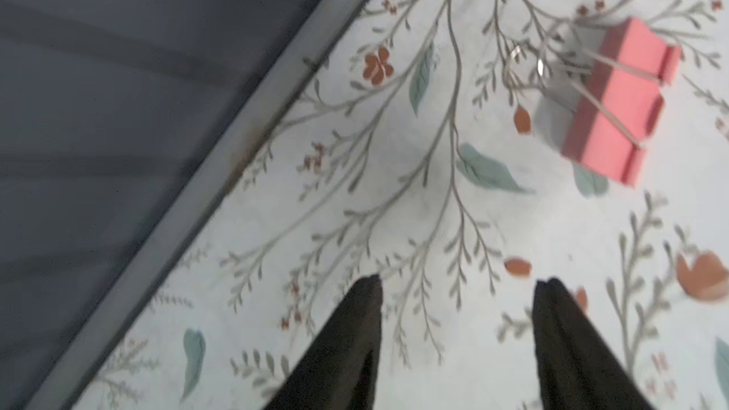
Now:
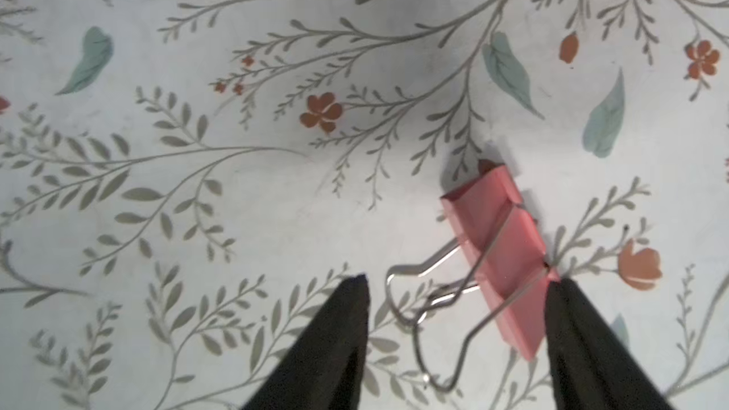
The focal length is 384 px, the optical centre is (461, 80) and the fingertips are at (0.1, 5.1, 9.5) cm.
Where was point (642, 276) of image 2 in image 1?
[712, 284]
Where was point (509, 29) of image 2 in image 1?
[468, 136]
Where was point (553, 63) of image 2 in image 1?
[516, 141]
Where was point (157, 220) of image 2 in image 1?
out of view
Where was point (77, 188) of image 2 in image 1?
out of view
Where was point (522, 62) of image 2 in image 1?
[492, 156]
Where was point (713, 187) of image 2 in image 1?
[722, 156]
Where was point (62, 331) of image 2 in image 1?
out of view
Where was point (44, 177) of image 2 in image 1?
out of view
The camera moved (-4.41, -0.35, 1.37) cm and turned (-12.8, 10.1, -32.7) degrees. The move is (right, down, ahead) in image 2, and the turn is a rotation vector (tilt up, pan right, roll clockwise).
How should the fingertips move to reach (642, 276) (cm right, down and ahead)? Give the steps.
Same point in image 1: (712, 284)
Lens distortion: small
With the camera's turn undone = (712, 284) rotated by (12.8, -10.1, 32.7) degrees = (508, 245)
Parallax in x = 508 - 642 = -134 px
Pixels from centre = 508 - 461 = 47 px
Depth = (focal length * move right - pixels from centre * move ahead) / parallax = (384 * (-4.41) - 47 * 1.37) / (-134) = (-1693.44 - 64.39) / (-134) = -1757.83 / (-134) = 13.1 cm
Right of the camera ~ 6.2 cm
Down from the camera ~ 6.3 cm
From the fingertips = (right, down, depth) - fingertips = (6.2, 6.3, 13.1) - (0.1, 5.1, 9.5) = (6.1, 1.2, 3.6) cm
If I closed now, would that point be between the fingertips? no
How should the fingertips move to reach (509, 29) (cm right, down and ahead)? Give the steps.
Same point in image 1: (468, 136)
Lens distortion: small
With the camera's turn undone = (468, 136) rotated by (12.8, -10.1, 32.7) degrees = (396, 30)
Parallax in x = 396 - 509 = -113 px
Pixels from centre = 396 - 461 = -65 px
Depth = (focal length * move right - pixels from centre * move ahead) / parallax = (384 * (-4.41) - (-65) * 1.37) / (-113) = (-1693.44 - (-89.05)) / (-113) = -1604.39 / (-113) = 14.2 cm
Right of the camera = (x - centre x) * depth / focal length = (509 - 461) * 14.2 / 384 = 1.8 cm
Down from the camera = (y - centre y) * depth / focal length = (29 - 80) * 14.2 / 384 = -1.9 cm
From the fingertips = (right, down, depth) - fingertips = (1.8, -1.9, 14.2) - (0.1, 5.1, 9.5) = (1.7, -7.0, 4.7) cm
If I closed now, would that point be between the fingertips? no
